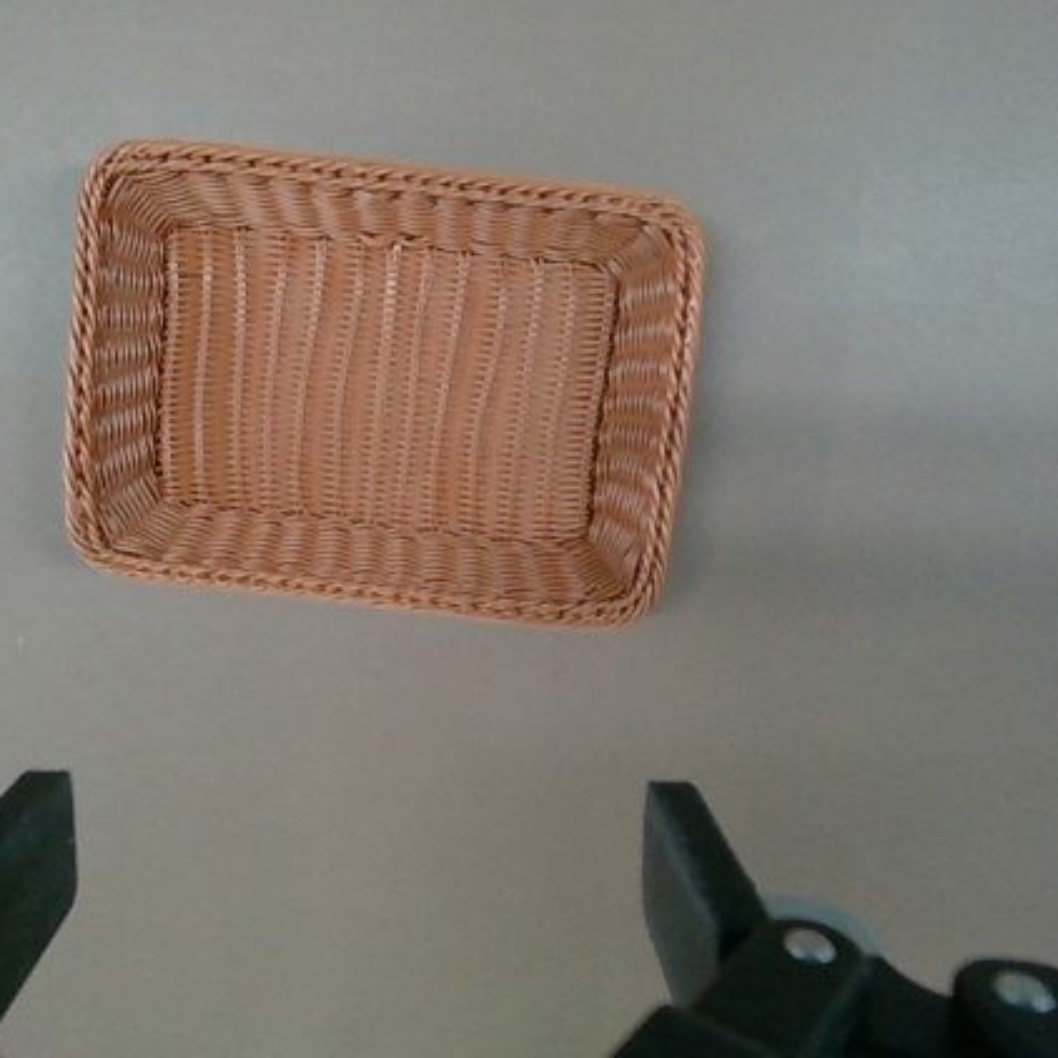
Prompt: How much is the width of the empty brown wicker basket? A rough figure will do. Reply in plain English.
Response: The breadth of the empty brown wicker basket is about 24 centimeters.

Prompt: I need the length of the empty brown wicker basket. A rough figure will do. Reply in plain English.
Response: The longest measurement of the empty brown wicker basket is around 35 centimeters.

